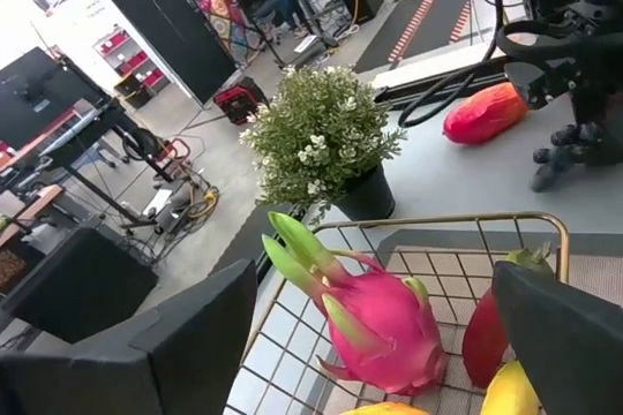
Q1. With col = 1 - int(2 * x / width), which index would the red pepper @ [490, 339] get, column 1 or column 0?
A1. column 0

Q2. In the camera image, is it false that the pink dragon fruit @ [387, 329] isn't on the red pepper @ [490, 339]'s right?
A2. no

